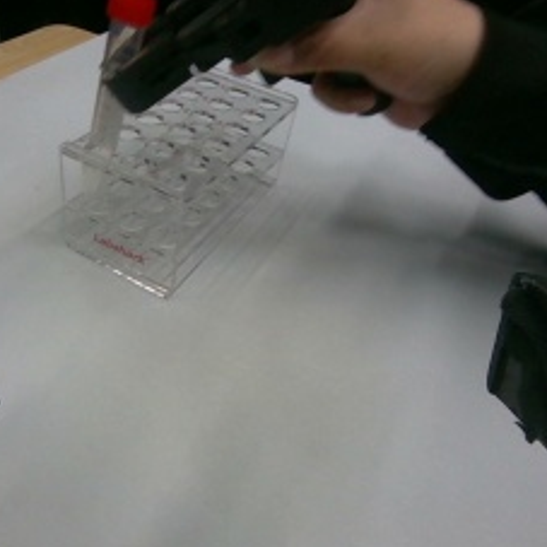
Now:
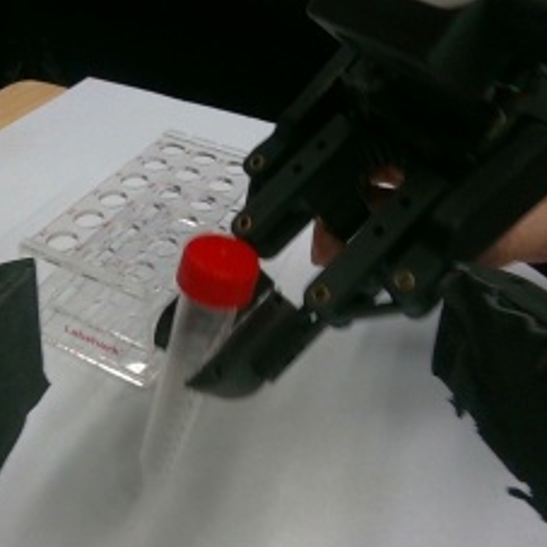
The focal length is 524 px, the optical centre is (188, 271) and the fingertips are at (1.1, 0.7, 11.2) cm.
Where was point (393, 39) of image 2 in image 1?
out of view
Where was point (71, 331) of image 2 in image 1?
[100, 239]
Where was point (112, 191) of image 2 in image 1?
[148, 113]
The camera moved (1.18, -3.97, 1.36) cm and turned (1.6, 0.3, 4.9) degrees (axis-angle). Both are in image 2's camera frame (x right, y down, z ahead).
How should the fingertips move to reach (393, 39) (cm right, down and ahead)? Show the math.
Same point in image 1: out of view, so can't triangulate
Depth: about 12.6 cm
Right of the camera = (x - centre x) * depth / focal length = (393 - 188) * 12.6 / 524 = 4.9 cm
Down from the camera = (y - centre y) * depth / focal length = (39 - 271) * 12.6 / 524 = -5.6 cm
Offset = (right, down, depth) - fingertips = (4.9, -5.6, 12.6) - (1.1, 0.7, 11.2) = (3.8, -6.3, 1.4) cm
Between the fingers? no
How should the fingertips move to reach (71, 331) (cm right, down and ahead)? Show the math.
Same point in image 1: (100, 239)
Lens distortion: small
Corrected for the turn = (100, 239) rotated by (-1.6, -0.3, -4.9) degrees = (95, 261)
Disparity in y = 261 - 331 = -70 px
Pixels from centre = 261 - 271 = -10 px
Depth = (focal length * move down - pixels from centre * move ahead) / disparity = (524 * (-3.97) - (-10) * 1.36) / (-70) = (-2080.28 - (-13.6)) / (-70) = -2066.68 / (-70) = 29.5 cm
Right of the camera = (x - centre x) * depth / focal length = (71 - 188) * 29.5 / 524 = -6.6 cm
Down from the camera = (y - centre y) * depth / focal length = (331 - 271) * 29.5 / 524 = 3.4 cm
Offset = (right, down, depth) - fingertips = (-6.6, 3.4, 29.5) - (1.1, 0.7, 11.2) = (-7.7, 2.7, 18.3) cm
Between the fingers? no
